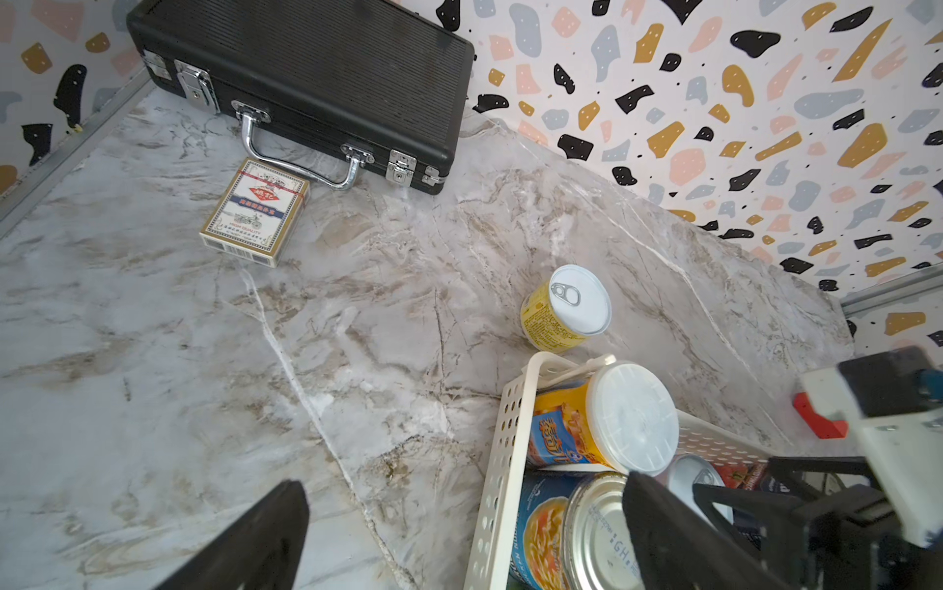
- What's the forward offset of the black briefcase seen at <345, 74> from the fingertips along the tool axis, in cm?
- 33.9 centimetres
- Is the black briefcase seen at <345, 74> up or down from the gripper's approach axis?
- up
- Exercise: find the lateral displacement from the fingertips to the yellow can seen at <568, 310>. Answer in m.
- 0.102 metres to the right
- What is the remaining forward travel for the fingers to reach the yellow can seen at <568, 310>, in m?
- 0.230 metres
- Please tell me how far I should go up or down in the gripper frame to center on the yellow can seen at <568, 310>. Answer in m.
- 0.064 metres down
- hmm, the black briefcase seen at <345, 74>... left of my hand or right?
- left
